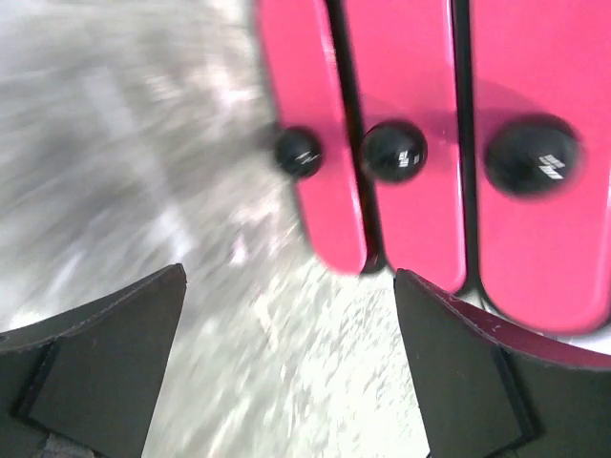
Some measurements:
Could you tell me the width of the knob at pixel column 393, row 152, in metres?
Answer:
approximately 0.030 m
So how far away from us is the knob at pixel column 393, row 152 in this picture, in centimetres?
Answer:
approximately 17.0 cm
